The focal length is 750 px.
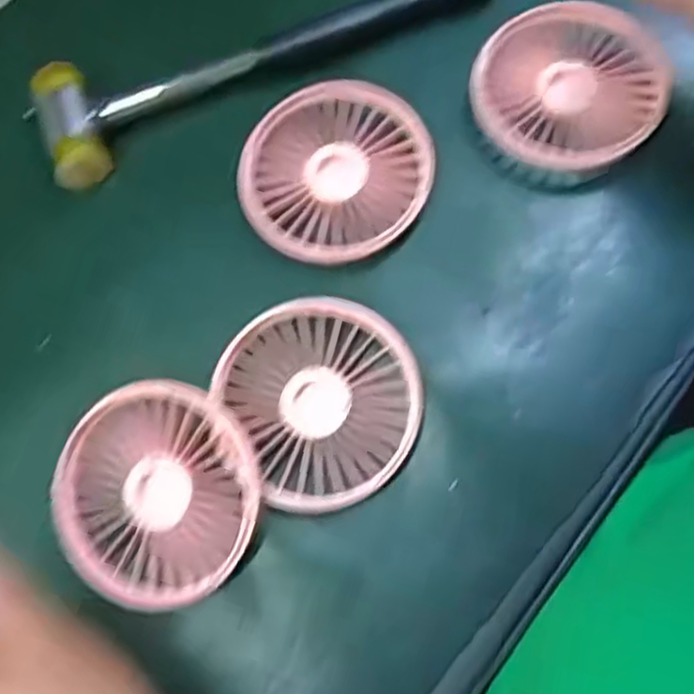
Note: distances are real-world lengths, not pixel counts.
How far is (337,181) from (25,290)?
18.1 centimetres

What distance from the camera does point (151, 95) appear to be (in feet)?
1.221

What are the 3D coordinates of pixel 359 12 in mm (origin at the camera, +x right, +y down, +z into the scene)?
(6, -168, 374)

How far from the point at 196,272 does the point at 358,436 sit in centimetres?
14.5

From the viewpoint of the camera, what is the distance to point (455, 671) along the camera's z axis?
30.4cm

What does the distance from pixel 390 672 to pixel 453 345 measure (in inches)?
5.48

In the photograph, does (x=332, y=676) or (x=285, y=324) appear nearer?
(x=332, y=676)

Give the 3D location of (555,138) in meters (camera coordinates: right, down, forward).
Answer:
(0.101, -0.101, 0.361)

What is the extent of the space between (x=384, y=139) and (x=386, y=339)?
0.100m

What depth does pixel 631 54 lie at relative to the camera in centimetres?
35.6

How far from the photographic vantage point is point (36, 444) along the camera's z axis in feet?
1.321

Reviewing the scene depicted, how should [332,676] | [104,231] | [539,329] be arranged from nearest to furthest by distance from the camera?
[332,676] < [539,329] < [104,231]

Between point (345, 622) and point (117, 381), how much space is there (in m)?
0.187

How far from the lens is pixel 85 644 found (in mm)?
270

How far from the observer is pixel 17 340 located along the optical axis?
16.02 inches

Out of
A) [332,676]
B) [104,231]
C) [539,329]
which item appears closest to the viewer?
[332,676]

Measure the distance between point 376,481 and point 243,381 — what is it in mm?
73

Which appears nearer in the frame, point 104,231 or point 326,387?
point 326,387

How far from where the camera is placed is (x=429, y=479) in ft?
1.075

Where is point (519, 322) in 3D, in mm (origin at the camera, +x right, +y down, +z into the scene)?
(78, -11, 339)

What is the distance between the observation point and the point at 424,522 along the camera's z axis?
321mm

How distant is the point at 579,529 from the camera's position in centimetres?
32.0

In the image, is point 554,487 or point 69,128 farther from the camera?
point 69,128
